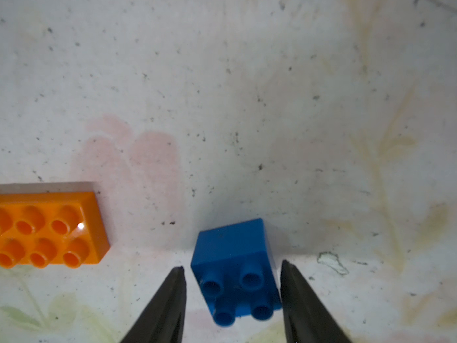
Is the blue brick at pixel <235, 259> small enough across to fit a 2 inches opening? yep
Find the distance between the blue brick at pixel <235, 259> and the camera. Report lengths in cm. around 9 centimeters
